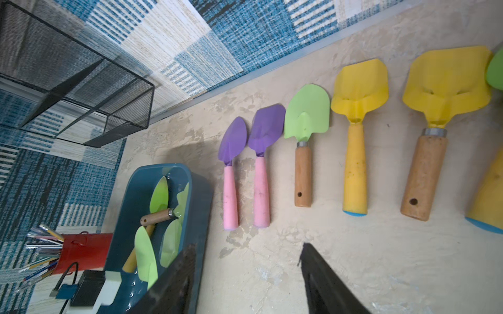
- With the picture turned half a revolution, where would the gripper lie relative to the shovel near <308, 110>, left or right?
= right
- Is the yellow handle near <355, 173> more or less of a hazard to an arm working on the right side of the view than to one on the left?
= more
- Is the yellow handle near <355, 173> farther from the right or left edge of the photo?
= left
